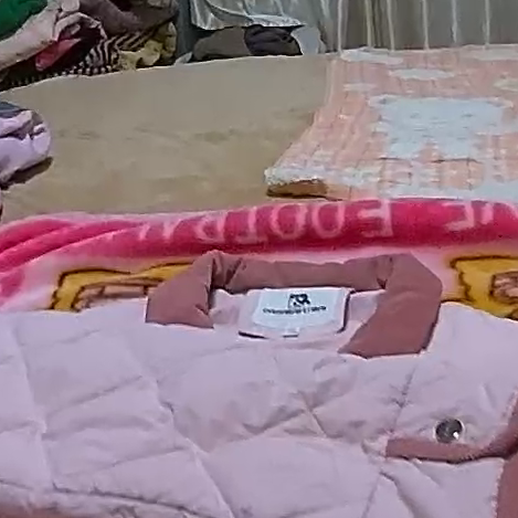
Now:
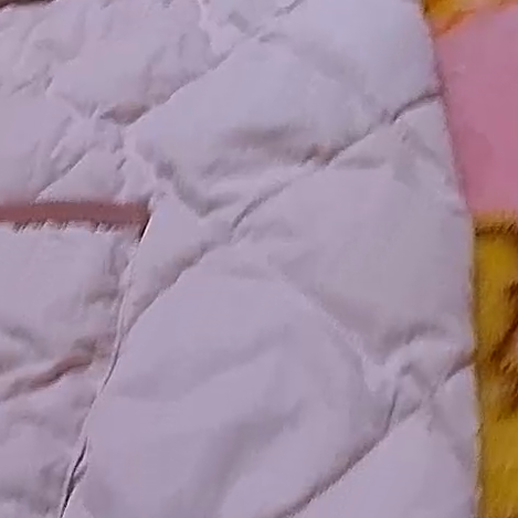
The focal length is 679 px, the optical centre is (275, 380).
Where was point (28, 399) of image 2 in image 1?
out of view
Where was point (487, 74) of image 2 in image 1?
out of view
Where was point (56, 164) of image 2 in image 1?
out of view
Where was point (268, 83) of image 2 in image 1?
out of view
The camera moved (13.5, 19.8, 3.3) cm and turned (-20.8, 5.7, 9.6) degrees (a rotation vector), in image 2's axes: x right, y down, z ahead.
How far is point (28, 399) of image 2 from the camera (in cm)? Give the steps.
Match in image 1: out of view, so can't triangulate
Depth by eye ≈ 16.0 cm
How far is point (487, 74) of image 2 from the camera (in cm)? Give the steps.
Match in image 1: out of view, so can't triangulate
Depth by eye ≈ 24.7 cm
